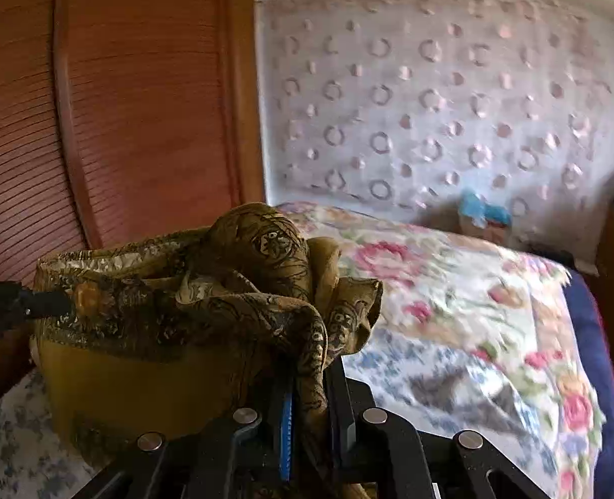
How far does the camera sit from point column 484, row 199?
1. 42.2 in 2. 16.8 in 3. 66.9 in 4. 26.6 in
3
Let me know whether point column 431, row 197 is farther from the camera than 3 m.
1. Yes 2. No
2
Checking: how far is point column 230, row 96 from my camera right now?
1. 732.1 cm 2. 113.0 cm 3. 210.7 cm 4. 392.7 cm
2
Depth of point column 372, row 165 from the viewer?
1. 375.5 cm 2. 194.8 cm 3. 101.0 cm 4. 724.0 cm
2
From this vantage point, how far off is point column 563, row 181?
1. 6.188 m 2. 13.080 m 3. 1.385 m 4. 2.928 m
3
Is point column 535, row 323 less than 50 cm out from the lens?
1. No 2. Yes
1
